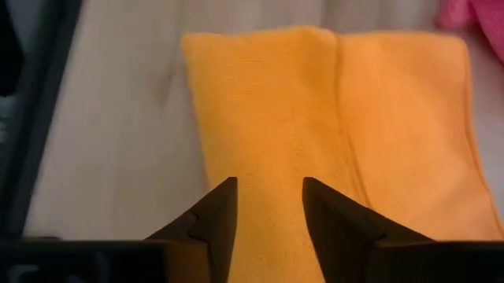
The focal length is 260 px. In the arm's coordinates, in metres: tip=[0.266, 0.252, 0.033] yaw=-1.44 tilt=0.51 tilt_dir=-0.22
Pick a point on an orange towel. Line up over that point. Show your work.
Orange towel: at (315, 118)
Spot straight below the gripper: (252, 182)
Error right in the picture ≈ 0.044 m
Error up in the picture ≈ 0.042 m
Picture right, in the arm's axes = (cos(yaw), sin(yaw)) = (cos(-1.44), sin(-1.44)) = (0.130, -0.991)
Picture up, in the arm's axes = (-sin(yaw), cos(yaw)) = (0.991, 0.130)
Move = error right * picture right + error up * picture up = 0.044 * (0.130, -0.991) + 0.042 * (0.991, 0.130) = (0.047, -0.038) m
Goal = tip + move = (0.266, 0.252) + (0.047, -0.038) = (0.313, 0.214) m
Length of the move = sqrt(0.047^2 + (-0.038)^2) = 0.060 m
Lined up before moving (within 0.02 m)? 0.060 >= 0.02, so no
